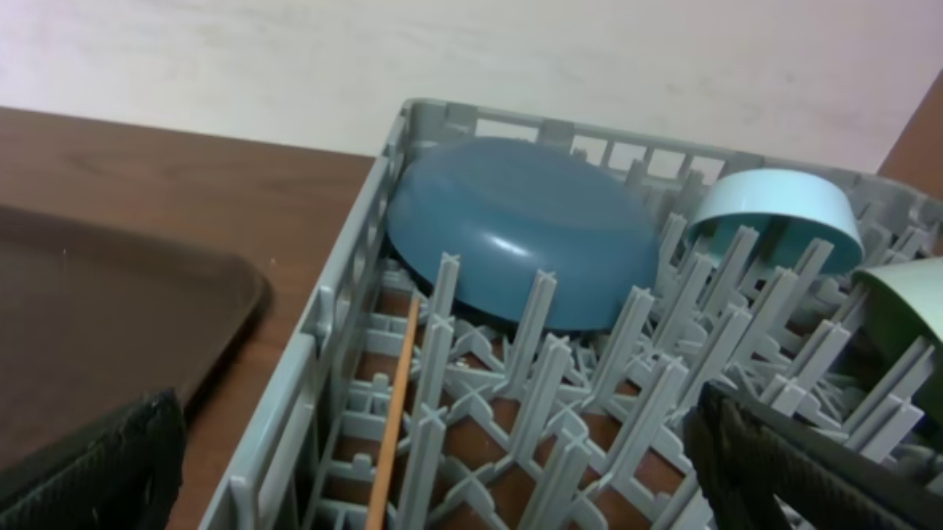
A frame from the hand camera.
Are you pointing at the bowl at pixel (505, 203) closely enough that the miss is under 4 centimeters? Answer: No.
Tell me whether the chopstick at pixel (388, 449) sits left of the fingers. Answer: Yes.
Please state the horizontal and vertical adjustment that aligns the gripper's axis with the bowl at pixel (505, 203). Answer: It's 5 centimeters right and 4 centimeters down.
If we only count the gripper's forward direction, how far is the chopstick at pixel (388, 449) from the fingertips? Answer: I'd say 12 centimeters.
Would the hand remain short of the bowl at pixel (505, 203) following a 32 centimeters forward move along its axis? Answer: No.
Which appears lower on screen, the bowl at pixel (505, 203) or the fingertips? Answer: The fingertips are lower in the image.
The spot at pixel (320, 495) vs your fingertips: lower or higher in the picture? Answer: In the picture, the spot at pixel (320, 495) appears lower than the fingertips.
